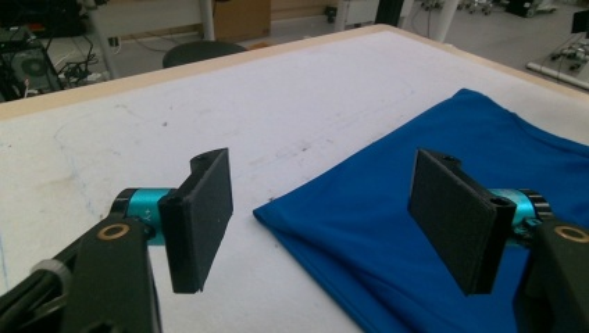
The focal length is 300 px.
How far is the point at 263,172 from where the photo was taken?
10.84 inches

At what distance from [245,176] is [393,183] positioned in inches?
5.27

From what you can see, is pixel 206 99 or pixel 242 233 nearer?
pixel 242 233

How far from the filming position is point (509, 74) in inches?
20.01

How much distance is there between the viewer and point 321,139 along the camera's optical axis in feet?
1.05

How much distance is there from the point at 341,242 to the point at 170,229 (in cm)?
15.8

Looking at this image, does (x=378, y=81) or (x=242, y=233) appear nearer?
(x=242, y=233)

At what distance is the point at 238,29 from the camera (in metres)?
2.24

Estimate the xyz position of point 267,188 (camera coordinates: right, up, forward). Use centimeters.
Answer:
(-2.4, -1.9, 26.1)

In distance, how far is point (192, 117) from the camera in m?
0.33

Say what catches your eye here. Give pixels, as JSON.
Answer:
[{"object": "cloth", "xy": [416, 232]}]

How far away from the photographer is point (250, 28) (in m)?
2.30

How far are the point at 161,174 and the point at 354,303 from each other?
0.619ft

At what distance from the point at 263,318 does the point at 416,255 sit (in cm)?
11.4

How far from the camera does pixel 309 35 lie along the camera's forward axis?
8.132 feet

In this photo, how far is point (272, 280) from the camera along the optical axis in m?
0.20

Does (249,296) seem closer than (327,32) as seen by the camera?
Yes

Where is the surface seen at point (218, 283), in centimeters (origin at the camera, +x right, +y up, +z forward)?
(-4.9, -7.5, 19.3)
